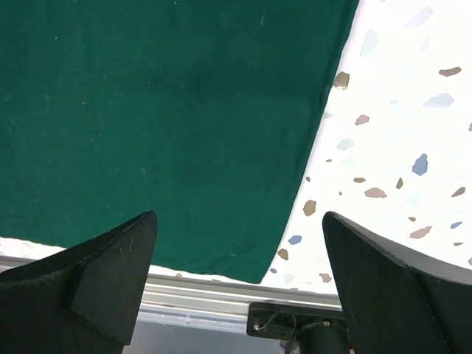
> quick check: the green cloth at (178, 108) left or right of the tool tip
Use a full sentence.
From the hand's current position, the green cloth at (178, 108) is to the left.
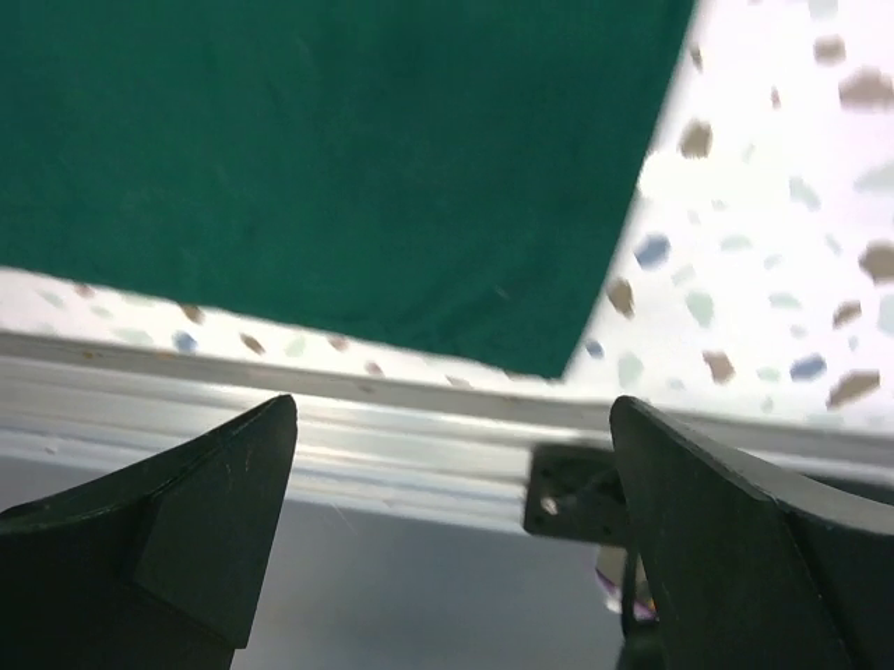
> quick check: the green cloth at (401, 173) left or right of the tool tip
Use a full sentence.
From the hand's current position, the green cloth at (401, 173) is to the left.
